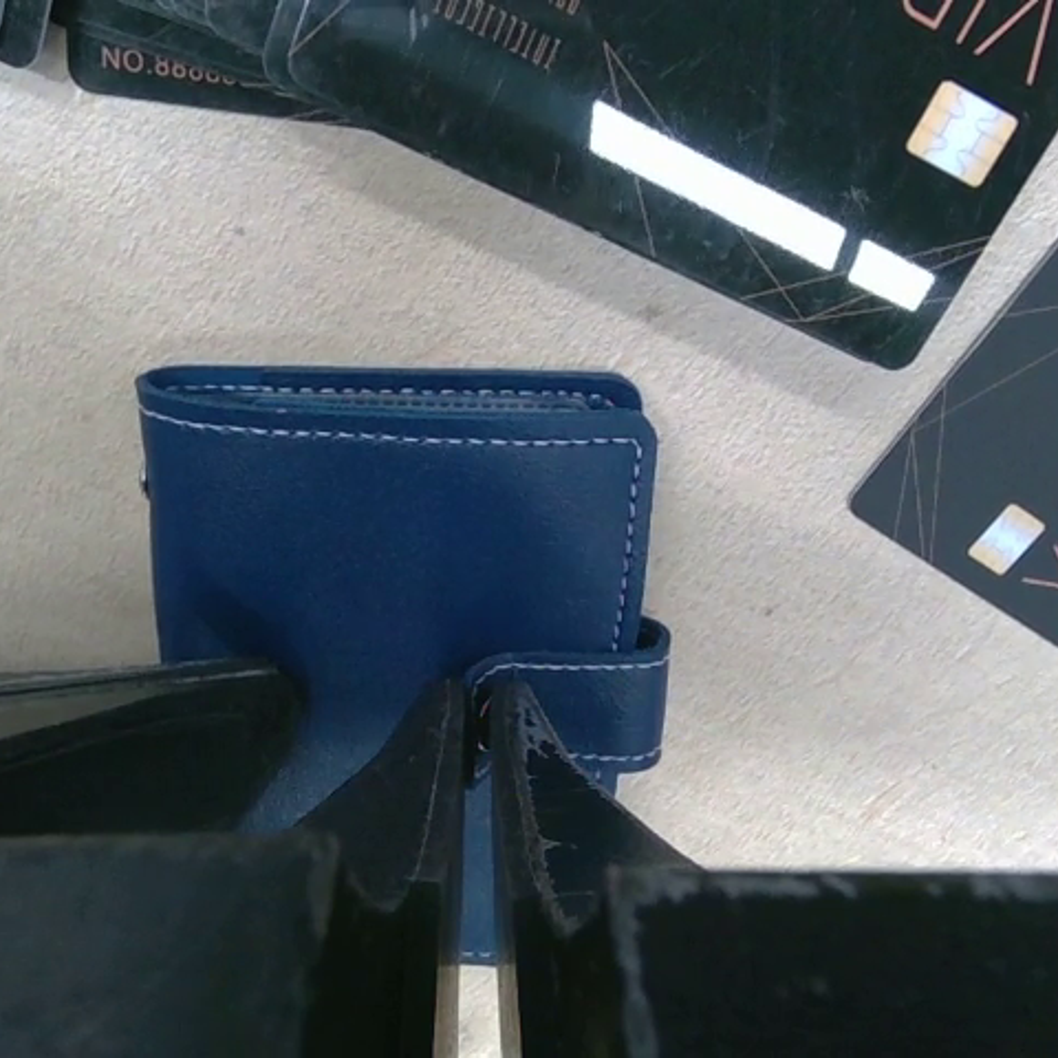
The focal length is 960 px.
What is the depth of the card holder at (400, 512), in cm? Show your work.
Physical span ≈ 7.6 cm
Edge pixels: (157, 602), (641, 575)
Span in the image = √((641 − 157)² + (602 − 575)²) = 485 px
Distance from the camera = focal length × physical span ÷ span in the image = 960 × 7.6 ÷ 485 = 15.0 cm
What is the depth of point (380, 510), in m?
0.143
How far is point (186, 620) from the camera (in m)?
0.151
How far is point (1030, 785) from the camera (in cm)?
18.3
